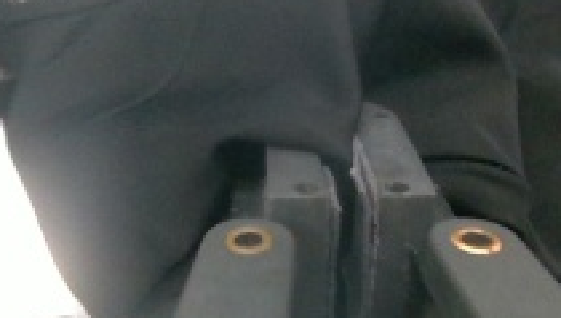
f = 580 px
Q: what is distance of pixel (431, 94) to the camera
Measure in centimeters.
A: 11.3 centimeters
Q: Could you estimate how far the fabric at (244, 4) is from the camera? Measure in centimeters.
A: 11.0 centimeters
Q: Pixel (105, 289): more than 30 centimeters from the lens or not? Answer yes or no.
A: no
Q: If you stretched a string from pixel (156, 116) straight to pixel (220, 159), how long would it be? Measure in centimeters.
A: 1.8 centimeters
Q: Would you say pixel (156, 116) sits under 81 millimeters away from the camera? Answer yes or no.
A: no
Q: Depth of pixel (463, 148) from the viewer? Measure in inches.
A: 4.1 inches
